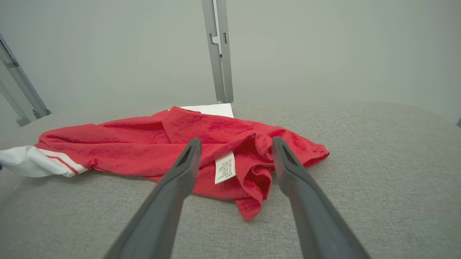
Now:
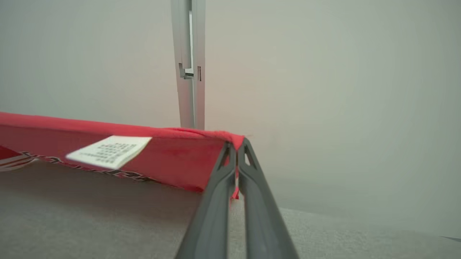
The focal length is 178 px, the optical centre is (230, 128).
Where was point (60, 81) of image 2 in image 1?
[121, 64]
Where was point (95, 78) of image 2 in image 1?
[148, 56]
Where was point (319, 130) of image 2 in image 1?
[312, 64]
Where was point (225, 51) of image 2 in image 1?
[241, 18]
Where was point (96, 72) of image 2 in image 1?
[149, 52]
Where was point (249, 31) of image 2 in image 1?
[255, 1]
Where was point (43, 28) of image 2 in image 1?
[105, 26]
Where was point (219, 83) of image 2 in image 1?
[239, 42]
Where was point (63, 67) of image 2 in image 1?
[122, 53]
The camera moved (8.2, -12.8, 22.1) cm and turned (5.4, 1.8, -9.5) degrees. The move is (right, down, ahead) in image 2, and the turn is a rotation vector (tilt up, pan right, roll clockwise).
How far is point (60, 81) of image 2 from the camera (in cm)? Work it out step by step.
In image 1: (121, 64)
Lens distortion: too large to triangulate
Depth by eye: about 51.5 cm
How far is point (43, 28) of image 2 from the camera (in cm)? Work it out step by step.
In image 1: (105, 26)
Lens distortion: too large to triangulate
Depth by eye: about 45.3 cm
